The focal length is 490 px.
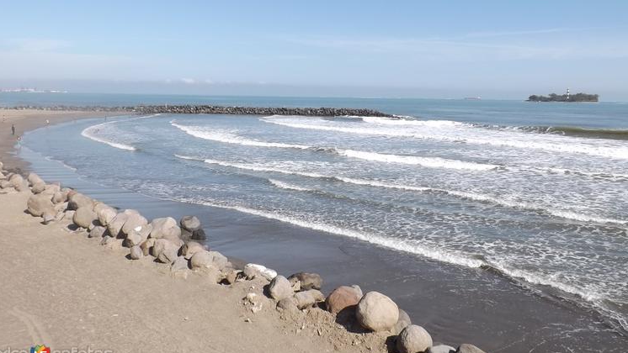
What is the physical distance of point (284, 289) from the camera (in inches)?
264

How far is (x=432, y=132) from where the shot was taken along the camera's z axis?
35.7 m

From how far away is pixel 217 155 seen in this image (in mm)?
23929

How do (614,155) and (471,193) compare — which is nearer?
(471,193)

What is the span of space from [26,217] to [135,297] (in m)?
5.59

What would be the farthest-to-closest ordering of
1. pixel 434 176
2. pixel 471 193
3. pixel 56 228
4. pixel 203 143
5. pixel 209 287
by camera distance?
1. pixel 203 143
2. pixel 434 176
3. pixel 471 193
4. pixel 56 228
5. pixel 209 287

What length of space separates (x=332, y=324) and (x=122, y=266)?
3.83 meters

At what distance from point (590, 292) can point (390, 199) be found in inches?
261

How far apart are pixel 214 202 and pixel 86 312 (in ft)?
24.3

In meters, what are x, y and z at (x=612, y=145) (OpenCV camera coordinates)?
(15.54, -1.60, 25.96)

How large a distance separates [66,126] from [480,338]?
42266 mm

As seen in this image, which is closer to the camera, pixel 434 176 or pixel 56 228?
pixel 56 228

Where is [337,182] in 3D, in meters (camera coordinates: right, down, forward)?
(0.79, 0.21, 16.22)

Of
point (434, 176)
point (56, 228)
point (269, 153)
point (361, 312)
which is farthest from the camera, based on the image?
point (269, 153)

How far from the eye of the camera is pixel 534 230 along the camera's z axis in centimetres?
1074

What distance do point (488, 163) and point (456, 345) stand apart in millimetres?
15039

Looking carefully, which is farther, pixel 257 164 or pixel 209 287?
pixel 257 164

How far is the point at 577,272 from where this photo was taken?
328 inches

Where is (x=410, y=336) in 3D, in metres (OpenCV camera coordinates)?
(1.06, 1.77, 5.45)

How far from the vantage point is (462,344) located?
5679 millimetres

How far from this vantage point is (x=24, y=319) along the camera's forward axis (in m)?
5.93

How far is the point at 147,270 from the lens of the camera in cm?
783

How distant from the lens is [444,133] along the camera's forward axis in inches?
1364
